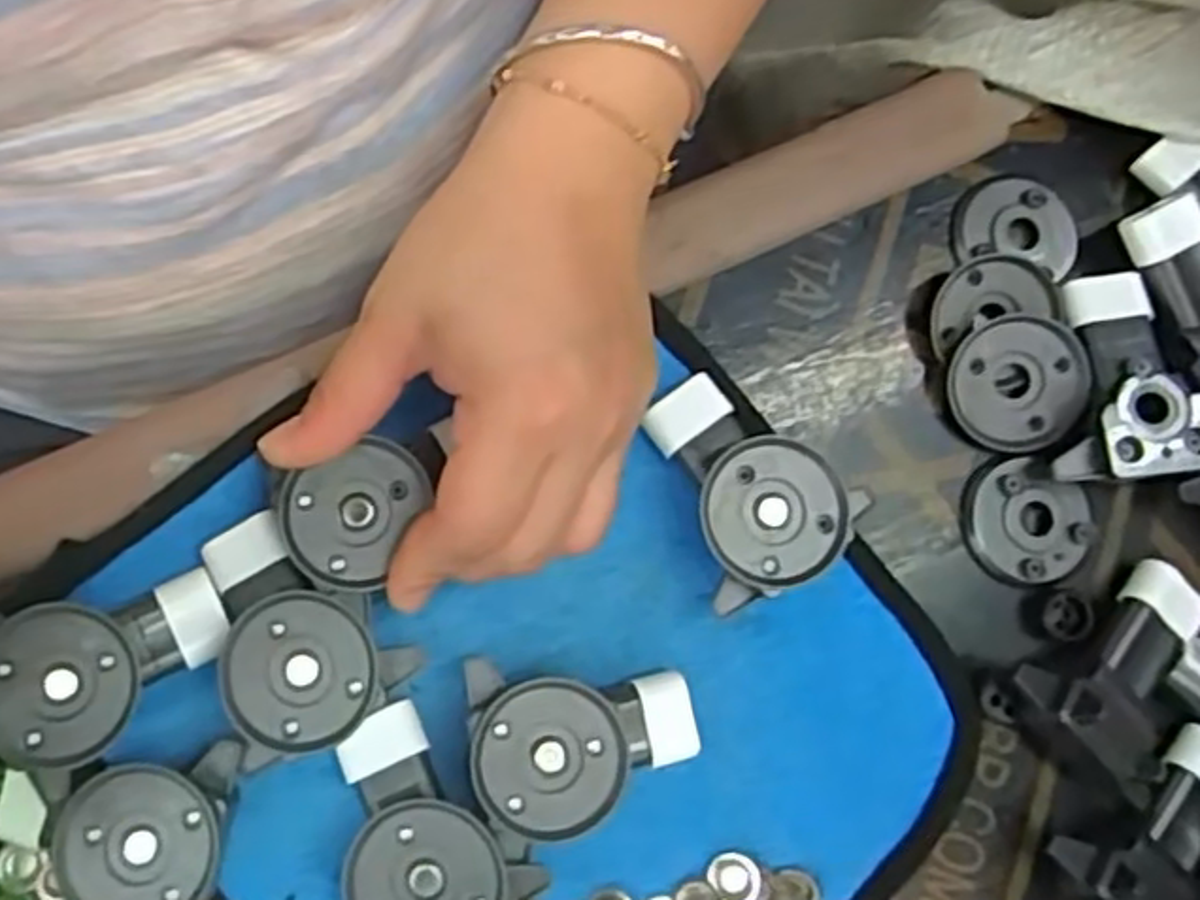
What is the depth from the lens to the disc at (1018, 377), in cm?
34.7
